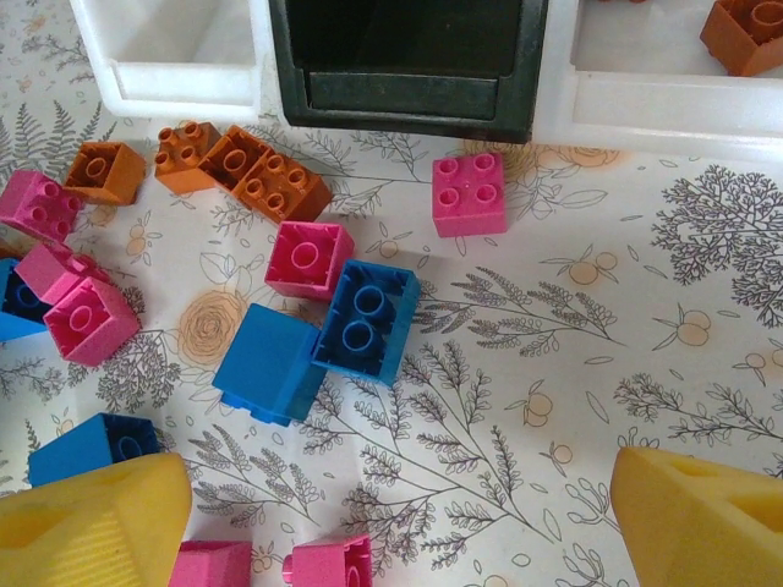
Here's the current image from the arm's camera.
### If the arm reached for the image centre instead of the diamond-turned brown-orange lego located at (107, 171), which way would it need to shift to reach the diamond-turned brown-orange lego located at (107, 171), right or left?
left

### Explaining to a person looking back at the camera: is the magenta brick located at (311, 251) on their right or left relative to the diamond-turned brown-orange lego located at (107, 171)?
left

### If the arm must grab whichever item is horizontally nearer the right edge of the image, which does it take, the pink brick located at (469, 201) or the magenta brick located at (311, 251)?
the pink brick

